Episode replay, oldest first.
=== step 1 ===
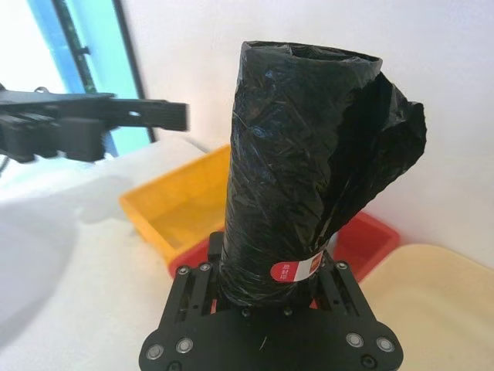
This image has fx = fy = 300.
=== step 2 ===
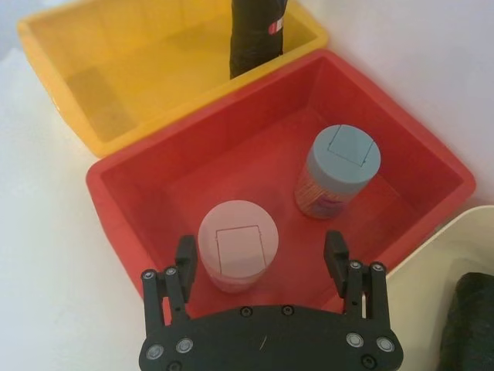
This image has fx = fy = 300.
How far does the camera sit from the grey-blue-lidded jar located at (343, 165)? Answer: 20.9 centimeters
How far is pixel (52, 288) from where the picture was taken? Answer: 24.5 centimeters
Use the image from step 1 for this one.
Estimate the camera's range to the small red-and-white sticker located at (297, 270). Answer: 10.7 centimeters
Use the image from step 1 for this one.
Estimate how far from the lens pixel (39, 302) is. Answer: 41.5 centimeters
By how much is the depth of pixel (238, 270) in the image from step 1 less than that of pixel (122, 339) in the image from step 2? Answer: 11.9 centimeters
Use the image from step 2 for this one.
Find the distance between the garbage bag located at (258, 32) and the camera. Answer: 25.3 centimeters
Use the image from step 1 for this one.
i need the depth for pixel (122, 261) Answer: 45.7 centimeters
